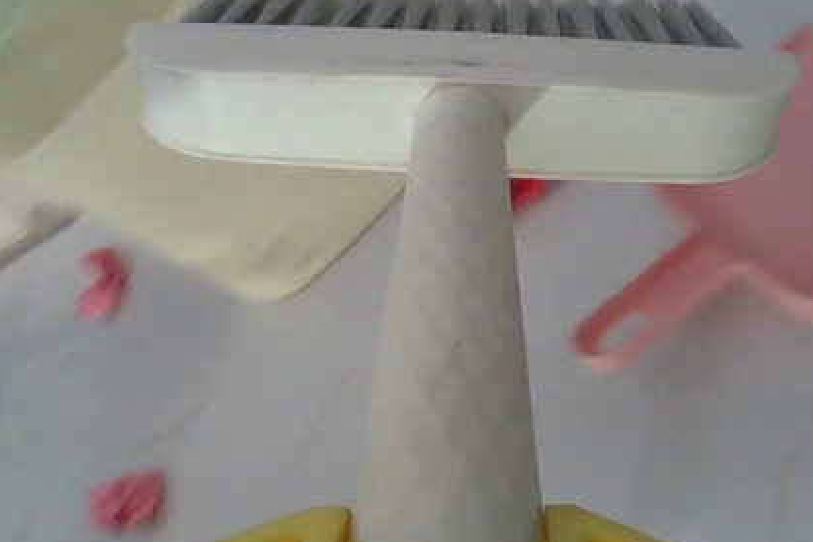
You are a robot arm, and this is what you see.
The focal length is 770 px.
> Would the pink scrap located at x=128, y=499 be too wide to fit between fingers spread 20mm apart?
yes
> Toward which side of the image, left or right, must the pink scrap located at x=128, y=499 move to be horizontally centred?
right
